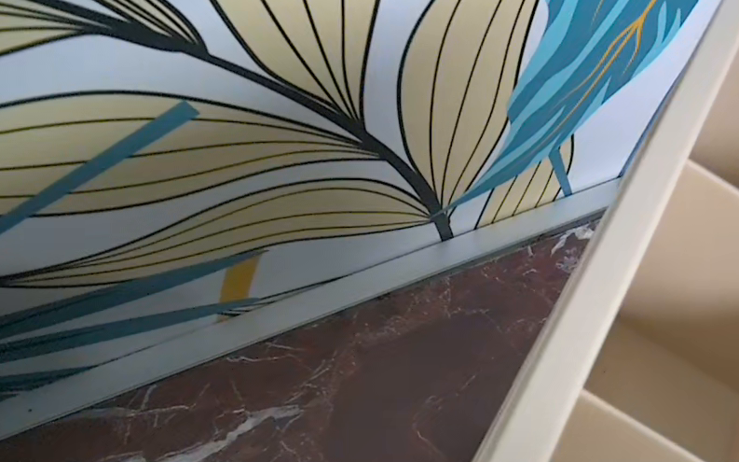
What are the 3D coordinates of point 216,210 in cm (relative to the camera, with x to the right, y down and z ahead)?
(-7.6, -0.7, 36.0)

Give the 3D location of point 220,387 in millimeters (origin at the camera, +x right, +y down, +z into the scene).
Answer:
(-86, 89, 387)

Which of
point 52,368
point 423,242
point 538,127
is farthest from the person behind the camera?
point 423,242

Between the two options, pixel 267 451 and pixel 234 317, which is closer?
pixel 267 451

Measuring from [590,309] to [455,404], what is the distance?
30.6cm

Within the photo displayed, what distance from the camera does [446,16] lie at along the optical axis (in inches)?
12.97

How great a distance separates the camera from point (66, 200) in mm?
319

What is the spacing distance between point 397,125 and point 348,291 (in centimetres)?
11.2

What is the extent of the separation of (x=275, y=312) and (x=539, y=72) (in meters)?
0.215

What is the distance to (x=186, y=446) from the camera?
0.367 m

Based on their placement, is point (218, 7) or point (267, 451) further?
point (267, 451)

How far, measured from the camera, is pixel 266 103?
0.324 m

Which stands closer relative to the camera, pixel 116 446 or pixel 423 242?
pixel 116 446

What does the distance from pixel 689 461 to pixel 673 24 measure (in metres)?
0.386

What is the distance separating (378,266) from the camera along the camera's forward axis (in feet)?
1.447

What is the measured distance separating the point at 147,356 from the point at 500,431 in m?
0.351

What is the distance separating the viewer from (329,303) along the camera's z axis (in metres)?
0.422

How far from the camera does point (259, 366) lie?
0.395 m

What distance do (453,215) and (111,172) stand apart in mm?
220

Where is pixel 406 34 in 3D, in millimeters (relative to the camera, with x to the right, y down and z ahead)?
(21, -86, 327)

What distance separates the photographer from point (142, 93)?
0.296 meters

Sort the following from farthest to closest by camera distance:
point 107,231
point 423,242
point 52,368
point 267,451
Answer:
1. point 423,242
2. point 52,368
3. point 267,451
4. point 107,231

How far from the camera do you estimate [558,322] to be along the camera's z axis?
0.301 feet
